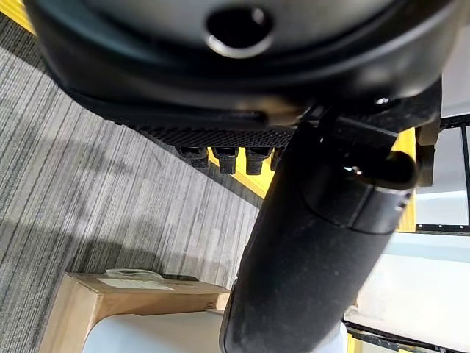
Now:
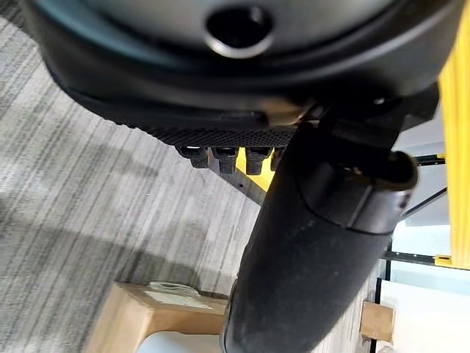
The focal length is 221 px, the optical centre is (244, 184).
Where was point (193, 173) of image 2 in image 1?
[146, 155]
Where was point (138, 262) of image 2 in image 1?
[91, 250]
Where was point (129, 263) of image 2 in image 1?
[81, 252]
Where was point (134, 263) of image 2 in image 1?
[86, 252]
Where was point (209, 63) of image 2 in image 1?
on the gripper
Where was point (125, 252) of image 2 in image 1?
[75, 241]
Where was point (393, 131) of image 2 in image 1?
on the gripper
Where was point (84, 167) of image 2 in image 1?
[16, 152]
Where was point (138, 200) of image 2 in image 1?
[84, 186]
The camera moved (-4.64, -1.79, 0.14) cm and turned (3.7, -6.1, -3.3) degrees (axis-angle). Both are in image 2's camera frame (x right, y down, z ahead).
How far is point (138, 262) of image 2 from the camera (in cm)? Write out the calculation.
Same point in image 1: (91, 250)
Lens distortion: small
Without the rotation = (91, 250) rotated by (-3.7, 6.1, 3.3) degrees = (117, 253)
Parallax in x = 117 − 138 = -21 px
Pixels from centre = 117 − 244 = -127 px
Depth = (focal length × move right − pixels from centre × move ahead) / parallax = (221 × (-4.64) − (-127) × 0.14) / (-21) = (-1025.44 − (-17.78)) / (-21) = -1007.66 / (-21) = 48.0 cm
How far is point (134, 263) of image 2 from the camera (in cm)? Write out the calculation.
Same point in image 1: (86, 252)
Lens distortion: small
Without the rotation = (86, 252) rotated by (-3.7, 6.1, 3.3) degrees = (113, 255)
Parallax in x = 113 − 134 = -21 px
Pixels from centre = 113 − 244 = -131 px
Depth = (focal length × move right − pixels from centre × move ahead) / parallax = (221 × (-4.64) − (-131) × 0.14) / (-21) = (-1025.44 − (-18.34)) / (-21) = -1007.1 / (-21) = 48.0 cm
